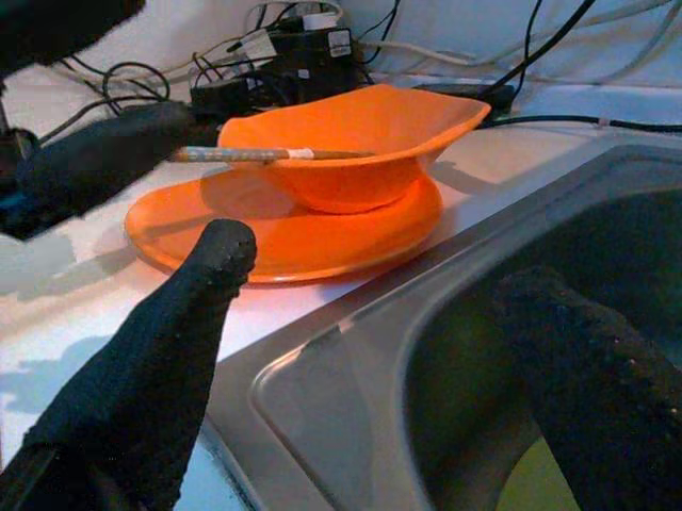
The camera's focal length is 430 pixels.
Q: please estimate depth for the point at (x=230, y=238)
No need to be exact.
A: 9 centimeters from the camera.
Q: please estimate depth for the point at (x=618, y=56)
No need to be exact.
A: 42 centimeters from the camera.
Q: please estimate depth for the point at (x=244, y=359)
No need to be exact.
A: 20 centimeters from the camera.
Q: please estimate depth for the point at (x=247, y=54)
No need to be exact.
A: 66 centimeters from the camera.
